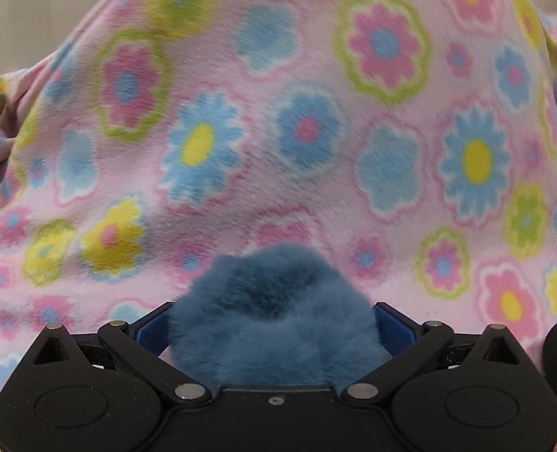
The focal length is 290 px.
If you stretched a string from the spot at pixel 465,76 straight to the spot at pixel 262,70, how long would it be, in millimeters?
138 millimeters

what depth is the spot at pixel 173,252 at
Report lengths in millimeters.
181 millimeters

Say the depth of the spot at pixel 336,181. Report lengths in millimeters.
176 millimeters

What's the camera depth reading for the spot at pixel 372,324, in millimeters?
122 millimeters

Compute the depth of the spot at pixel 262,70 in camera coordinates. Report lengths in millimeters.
167 millimeters

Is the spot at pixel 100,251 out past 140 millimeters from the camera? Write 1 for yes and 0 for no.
1

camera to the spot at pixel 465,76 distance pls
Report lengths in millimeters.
151 millimeters

